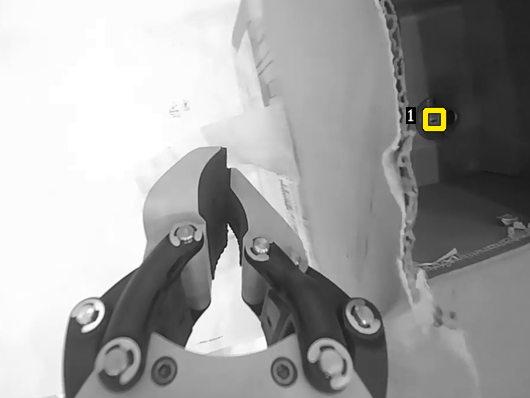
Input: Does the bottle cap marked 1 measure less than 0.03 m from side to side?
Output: No
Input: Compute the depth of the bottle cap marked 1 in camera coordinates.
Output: Roughly 0.333 m
